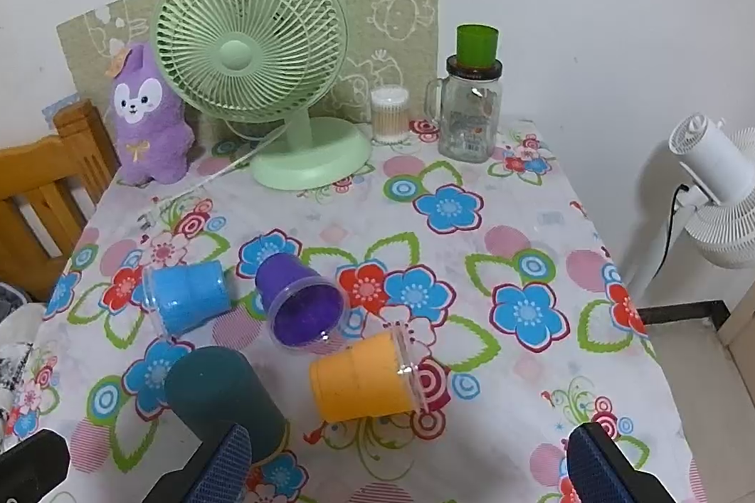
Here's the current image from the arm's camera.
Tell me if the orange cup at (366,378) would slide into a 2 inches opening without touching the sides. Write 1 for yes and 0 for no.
0
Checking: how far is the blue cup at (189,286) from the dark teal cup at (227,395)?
~6.6 inches
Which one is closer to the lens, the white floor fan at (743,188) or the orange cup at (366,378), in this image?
the orange cup
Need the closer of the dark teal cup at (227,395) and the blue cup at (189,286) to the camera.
the dark teal cup
